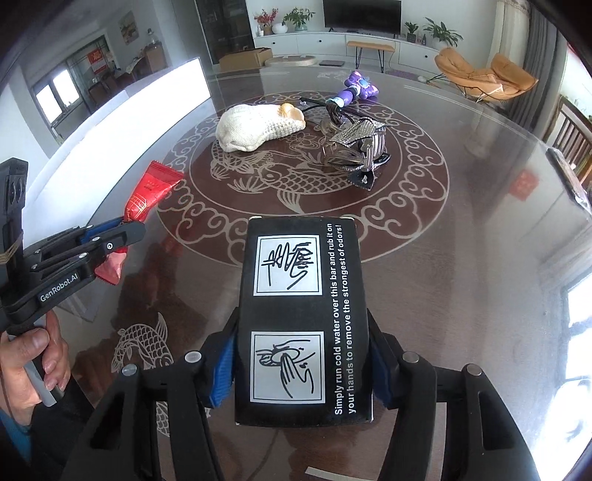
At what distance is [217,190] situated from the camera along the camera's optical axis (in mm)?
206

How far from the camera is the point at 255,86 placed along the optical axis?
0.356 m

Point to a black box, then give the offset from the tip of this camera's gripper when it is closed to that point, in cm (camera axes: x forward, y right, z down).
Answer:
[303, 318], offset (-3.4, 0.0, -0.8)

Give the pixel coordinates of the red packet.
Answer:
(148, 192)

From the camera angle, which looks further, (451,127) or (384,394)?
(451,127)

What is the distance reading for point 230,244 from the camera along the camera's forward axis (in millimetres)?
173

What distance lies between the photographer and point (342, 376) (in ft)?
0.274

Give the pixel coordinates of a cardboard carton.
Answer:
[246, 57]

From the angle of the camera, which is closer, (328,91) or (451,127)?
(451,127)

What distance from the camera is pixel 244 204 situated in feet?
0.631

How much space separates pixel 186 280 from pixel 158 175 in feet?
0.328

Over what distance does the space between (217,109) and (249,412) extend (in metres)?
0.414

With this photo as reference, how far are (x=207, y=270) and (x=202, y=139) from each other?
0.207 metres

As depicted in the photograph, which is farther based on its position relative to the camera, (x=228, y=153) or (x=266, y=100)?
(x=266, y=100)

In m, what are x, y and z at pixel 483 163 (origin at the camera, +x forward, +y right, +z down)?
(0.204, 0.235, -0.115)

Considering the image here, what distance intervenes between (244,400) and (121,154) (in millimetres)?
367

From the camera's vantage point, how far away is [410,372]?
2.63 inches

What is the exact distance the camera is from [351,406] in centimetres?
7.7

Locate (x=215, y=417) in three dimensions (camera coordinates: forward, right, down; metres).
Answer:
(0.111, -0.055, 0.106)

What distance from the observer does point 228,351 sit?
84mm
